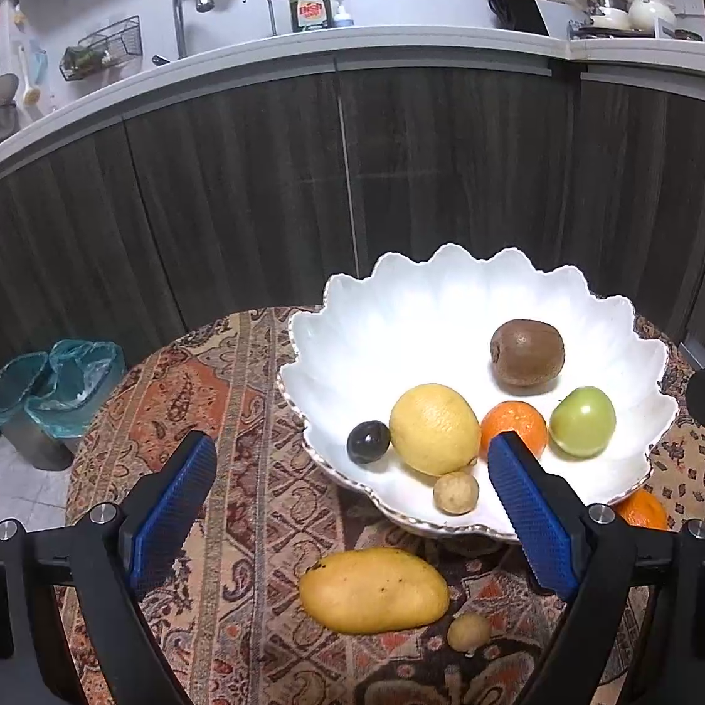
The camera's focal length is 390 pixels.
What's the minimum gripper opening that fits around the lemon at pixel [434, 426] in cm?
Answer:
5.1 cm.
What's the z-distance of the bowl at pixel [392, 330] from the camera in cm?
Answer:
35.1 cm.
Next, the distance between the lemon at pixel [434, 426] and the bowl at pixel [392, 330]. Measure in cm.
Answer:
14.7 cm.
